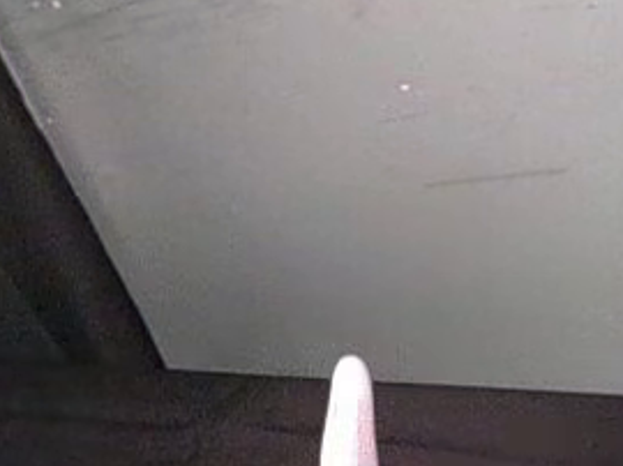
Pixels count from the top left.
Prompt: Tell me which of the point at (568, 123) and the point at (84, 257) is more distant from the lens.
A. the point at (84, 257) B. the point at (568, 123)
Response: A

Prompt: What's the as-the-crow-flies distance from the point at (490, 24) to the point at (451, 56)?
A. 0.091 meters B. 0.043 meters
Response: B

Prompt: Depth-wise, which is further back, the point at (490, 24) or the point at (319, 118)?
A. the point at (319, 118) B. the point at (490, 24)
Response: A

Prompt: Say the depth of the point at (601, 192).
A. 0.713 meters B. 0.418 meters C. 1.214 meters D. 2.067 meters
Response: A

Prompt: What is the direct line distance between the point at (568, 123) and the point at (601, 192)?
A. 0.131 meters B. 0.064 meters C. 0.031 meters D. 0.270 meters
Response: B

